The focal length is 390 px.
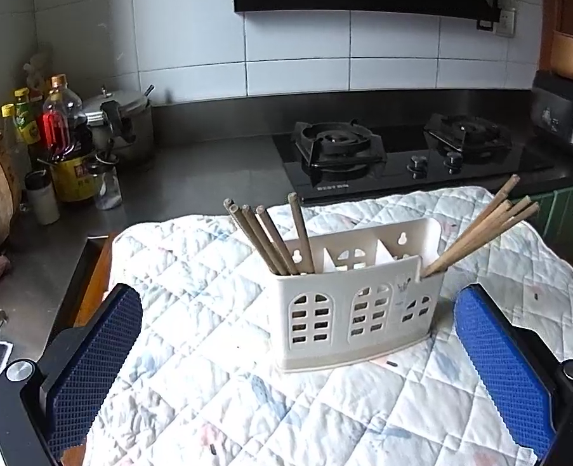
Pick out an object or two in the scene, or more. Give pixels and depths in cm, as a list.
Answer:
- gas stove (395, 154): 102.7 cm
- quilted cloth (294, 433): 35.6 cm
- pot (122, 125): 85.2 cm
- white plastic utensil holder (354, 304): 37.9 cm

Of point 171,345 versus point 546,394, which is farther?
point 171,345

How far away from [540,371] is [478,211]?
702mm

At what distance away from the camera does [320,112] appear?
46.57 inches

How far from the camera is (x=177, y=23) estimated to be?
0.985 meters

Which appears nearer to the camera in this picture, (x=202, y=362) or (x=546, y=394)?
(x=546, y=394)

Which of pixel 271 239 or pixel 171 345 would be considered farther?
pixel 171 345

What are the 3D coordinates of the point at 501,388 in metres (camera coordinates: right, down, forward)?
(0.053, 0.041, 0.083)

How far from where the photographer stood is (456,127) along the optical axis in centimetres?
103.9

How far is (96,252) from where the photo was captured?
70.2cm

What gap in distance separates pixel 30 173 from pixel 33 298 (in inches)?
12.34

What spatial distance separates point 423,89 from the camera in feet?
3.949

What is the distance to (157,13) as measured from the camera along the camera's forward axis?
3.132ft

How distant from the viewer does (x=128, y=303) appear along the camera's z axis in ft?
0.353

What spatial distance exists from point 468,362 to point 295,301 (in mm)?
229

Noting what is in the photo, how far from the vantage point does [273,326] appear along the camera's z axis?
394mm

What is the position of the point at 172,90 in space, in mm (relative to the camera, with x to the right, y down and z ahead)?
(-347, -421, 1090)

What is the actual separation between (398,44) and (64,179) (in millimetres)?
1059
